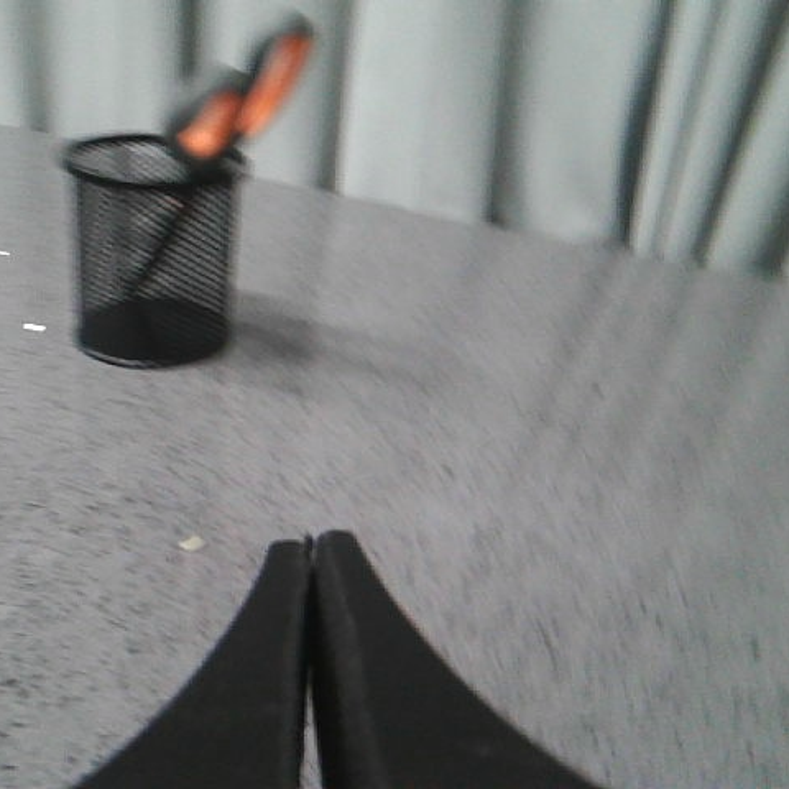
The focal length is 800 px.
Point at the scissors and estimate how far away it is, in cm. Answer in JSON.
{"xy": [240, 102], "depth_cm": 32.6}
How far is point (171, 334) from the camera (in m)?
0.393
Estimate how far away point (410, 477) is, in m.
0.337
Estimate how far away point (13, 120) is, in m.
0.781
